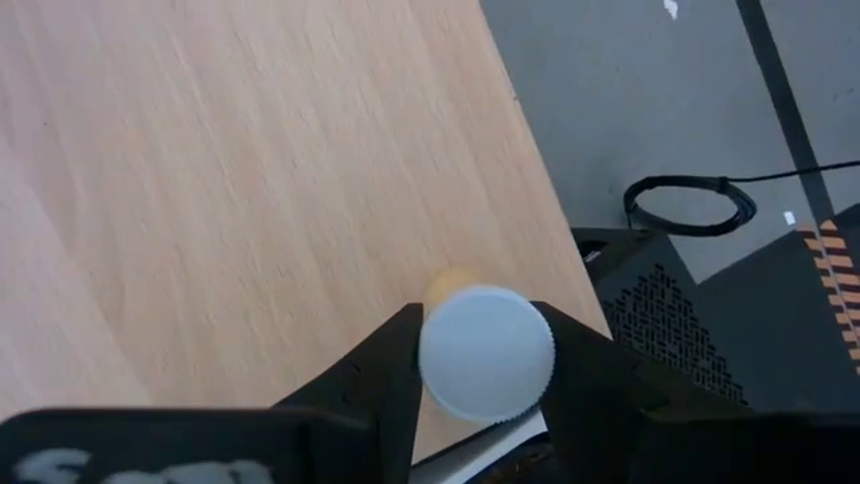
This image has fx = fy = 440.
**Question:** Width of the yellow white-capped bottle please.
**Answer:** Around 2.6 centimetres

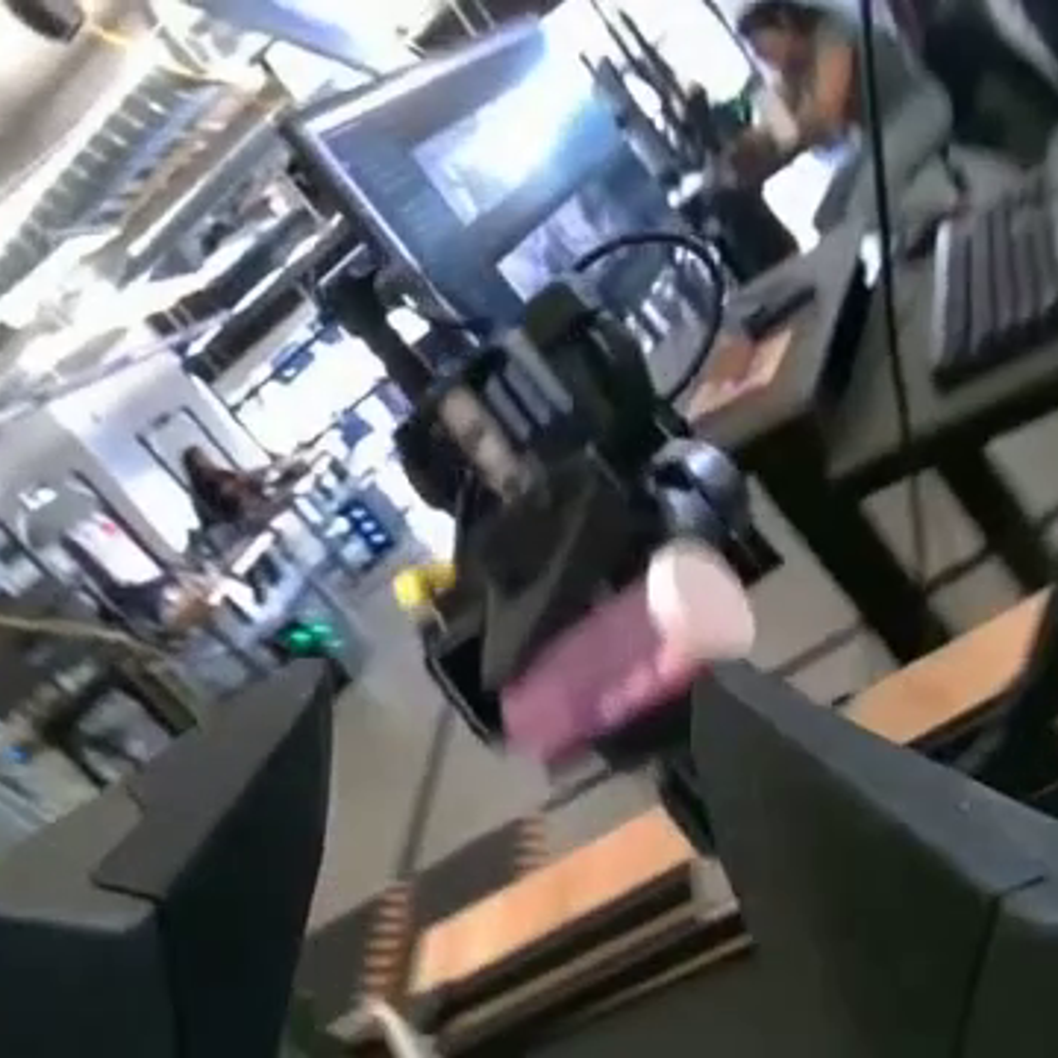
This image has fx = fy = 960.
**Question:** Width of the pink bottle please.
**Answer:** Around 3.3 centimetres

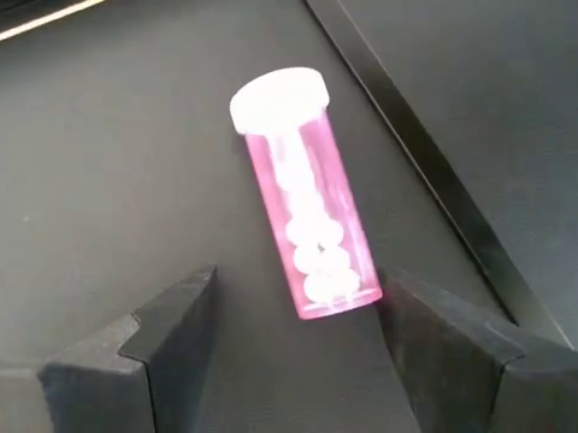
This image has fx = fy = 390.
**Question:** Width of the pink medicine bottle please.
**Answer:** Around 2.3 centimetres

